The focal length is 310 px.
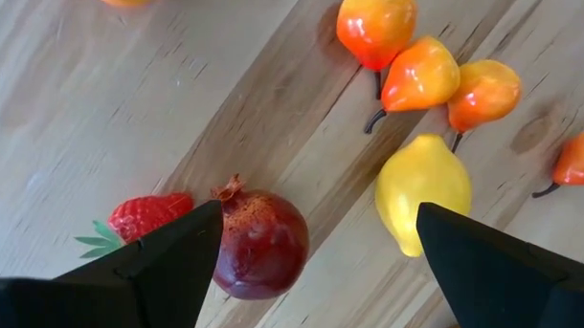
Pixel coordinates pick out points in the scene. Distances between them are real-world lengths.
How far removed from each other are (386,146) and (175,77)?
111mm

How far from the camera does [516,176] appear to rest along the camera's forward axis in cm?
19.2

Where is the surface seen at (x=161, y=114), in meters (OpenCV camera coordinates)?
(-0.059, -0.022, 0.140)

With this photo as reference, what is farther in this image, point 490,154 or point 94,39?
point 490,154

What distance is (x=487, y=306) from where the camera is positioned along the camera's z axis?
0.240 ft

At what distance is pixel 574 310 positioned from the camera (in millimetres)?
54

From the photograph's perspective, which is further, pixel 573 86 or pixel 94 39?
pixel 573 86

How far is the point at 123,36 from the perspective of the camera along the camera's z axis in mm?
129

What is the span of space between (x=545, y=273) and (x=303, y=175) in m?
0.111

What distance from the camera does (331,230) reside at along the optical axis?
17.4 centimetres

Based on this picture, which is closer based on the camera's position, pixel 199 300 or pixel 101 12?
pixel 199 300

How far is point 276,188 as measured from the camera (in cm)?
16.0

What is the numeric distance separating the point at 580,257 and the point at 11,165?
35.1 cm

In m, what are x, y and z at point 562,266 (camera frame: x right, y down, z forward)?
(0.056, 0.021, 0.063)

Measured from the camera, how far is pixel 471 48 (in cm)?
16.4

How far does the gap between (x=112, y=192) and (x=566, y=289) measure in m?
0.160

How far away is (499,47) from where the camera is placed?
6.59 inches
